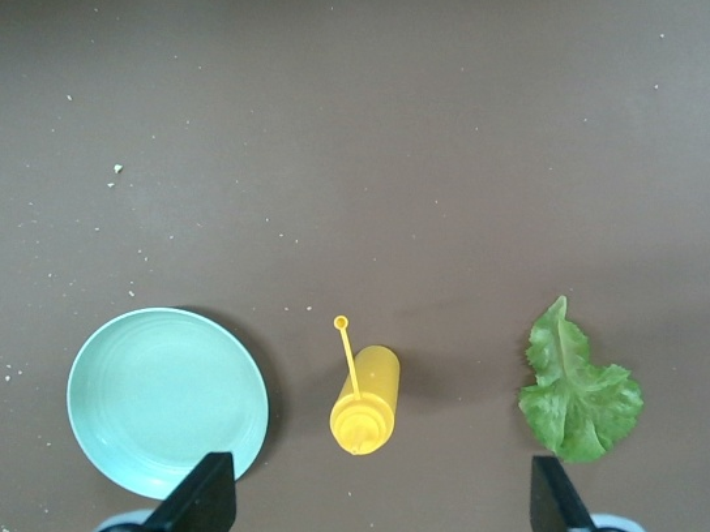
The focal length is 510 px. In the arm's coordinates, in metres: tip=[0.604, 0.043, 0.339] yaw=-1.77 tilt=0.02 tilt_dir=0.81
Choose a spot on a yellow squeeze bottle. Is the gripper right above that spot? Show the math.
Yellow squeeze bottle: pixel (367, 404)
Where the gripper would land: (413, 308)
Gap right in the image ~ -0.031 m
Gap up in the image ~ -0.048 m
Image right, in the arm's axes = (cos(yaw), sin(yaw)) = (cos(-1.77), sin(-1.77)) = (-0.198, -0.980)
Image up, in the arm's axes = (-sin(yaw), cos(yaw)) = (0.980, -0.198)
Move = gap right * image right + gap up * image up = -0.031 * (-0.198, -0.980) + (-0.048) * (0.980, -0.198) = (-0.041, 0.040) m
New position = tip + move = (0.604, 0.043) + (-0.041, 0.040) = (0.563, 0.083) m
Distance to move = sqrt((-0.041)**2 + 0.040**2) = 0.057 m
Lined up (within 0.02 m)? 0.057 >= 0.02, so no
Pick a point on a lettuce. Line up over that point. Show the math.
Lettuce: pixel (581, 406)
Where the gripper would land: (413, 308)
Gap right in the image ~ 0.166 m
Gap up in the image ~ -0.100 m
Image right, in the arm's axes = (cos(yaw), sin(yaw)) = (cos(-1.77), sin(-1.77)) = (-0.198, -0.980)
Image up, in the arm's axes = (-sin(yaw), cos(yaw)) = (0.980, -0.198)
Move = gap right * image right + gap up * image up = 0.166 * (-0.198, -0.980) + (-0.100) * (0.980, -0.198) = (-0.131, -0.143) m
New position = tip + move = (0.604, 0.043) + (-0.131, -0.143) = (0.473, -0.100) m
Distance to move = sqrt((-0.131)**2 + (-0.143)**2) = 0.194 m
Lined up already (within 0.02 m)? 0.194 >= 0.02, so no
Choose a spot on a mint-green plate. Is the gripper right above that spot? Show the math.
Mint-green plate: pixel (166, 391)
Where the gripper would land: (413, 308)
Gap right in the image ~ -0.253 m
Gap up in the image ~ -0.082 m
Image right, in the arm's axes = (cos(yaw), sin(yaw)) = (cos(-1.77), sin(-1.77)) = (-0.198, -0.980)
Image up, in the arm's axes = (-sin(yaw), cos(yaw)) = (0.980, -0.198)
Move = gap right * image right + gap up * image up = -0.253 * (-0.198, -0.980) + (-0.082) * (0.980, -0.198) = (-0.030, 0.264) m
New position = tip + move = (0.604, 0.043) + (-0.030, 0.264) = (0.574, 0.307) m
Distance to move = sqrt((-0.030)**2 + 0.264**2) = 0.266 m
Lined up (within 0.02 m)? 0.266 >= 0.02, so no
